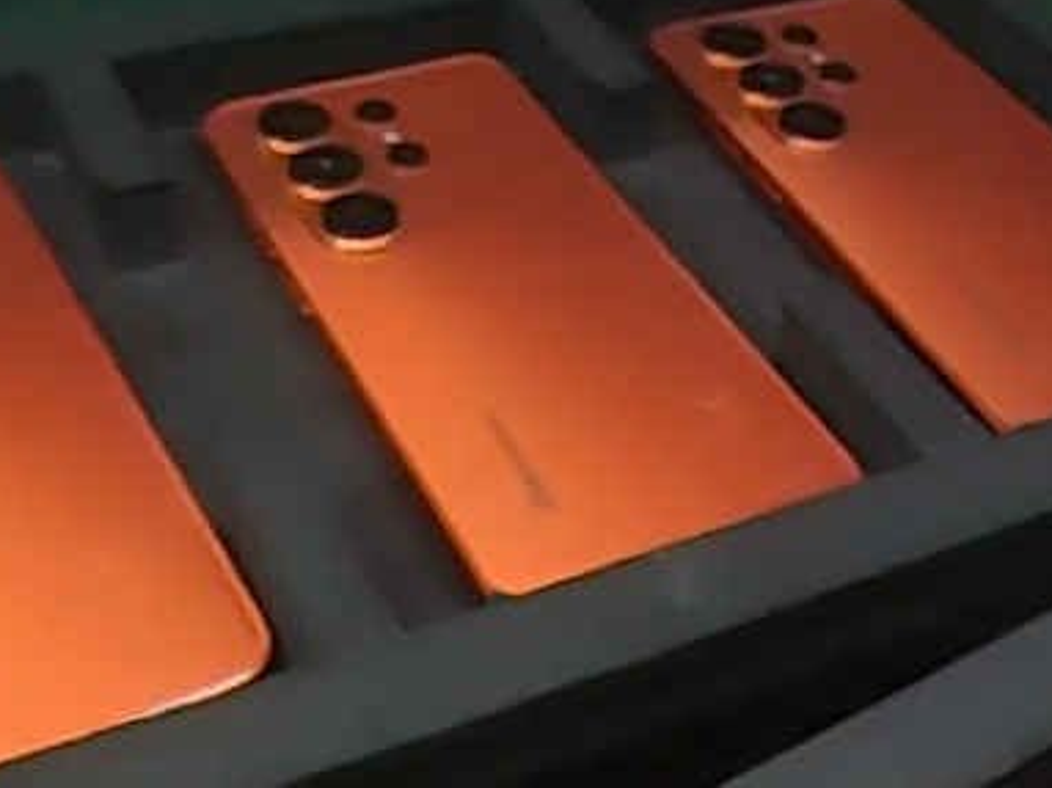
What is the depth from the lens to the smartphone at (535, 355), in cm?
35.2
